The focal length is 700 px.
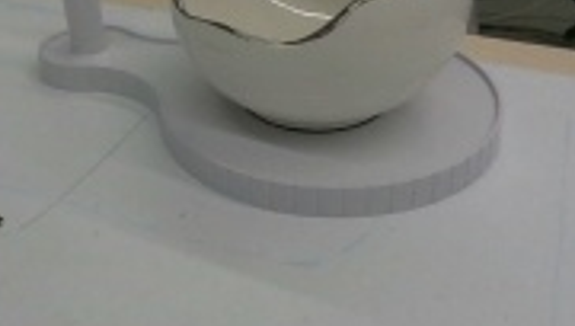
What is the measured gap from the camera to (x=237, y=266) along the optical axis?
0.869ft

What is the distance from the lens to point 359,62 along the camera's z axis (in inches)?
10.57

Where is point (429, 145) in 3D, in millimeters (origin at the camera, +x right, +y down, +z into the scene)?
(62, -8, 311)

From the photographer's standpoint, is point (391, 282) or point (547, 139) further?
point (547, 139)

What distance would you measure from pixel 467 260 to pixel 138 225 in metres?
0.131

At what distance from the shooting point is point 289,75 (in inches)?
10.69

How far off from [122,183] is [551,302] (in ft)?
0.591

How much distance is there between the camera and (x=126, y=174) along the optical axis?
0.313m

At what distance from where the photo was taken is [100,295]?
0.821ft

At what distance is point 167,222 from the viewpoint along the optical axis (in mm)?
285

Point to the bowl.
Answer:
(324, 4)

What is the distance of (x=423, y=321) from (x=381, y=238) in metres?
0.044

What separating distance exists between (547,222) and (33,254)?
20.8cm

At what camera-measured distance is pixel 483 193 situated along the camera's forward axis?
1.005 ft

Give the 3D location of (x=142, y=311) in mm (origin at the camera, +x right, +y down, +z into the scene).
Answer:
(-52, 53, 244)

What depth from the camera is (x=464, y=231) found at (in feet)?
0.934

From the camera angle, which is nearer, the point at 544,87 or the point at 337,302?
the point at 337,302
